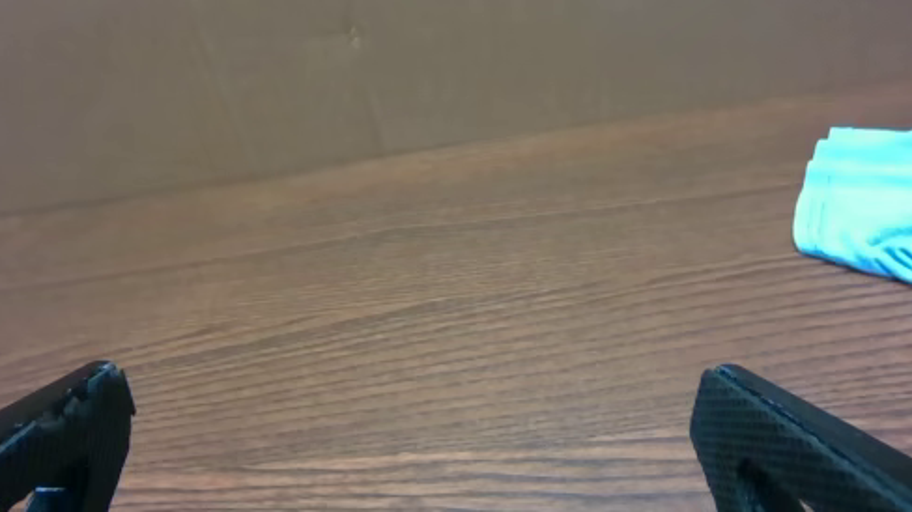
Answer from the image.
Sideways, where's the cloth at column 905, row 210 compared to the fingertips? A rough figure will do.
right by 0.31 metres
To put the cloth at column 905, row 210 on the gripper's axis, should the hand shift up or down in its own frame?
down
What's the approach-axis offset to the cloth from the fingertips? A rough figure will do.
approximately 0.26 metres
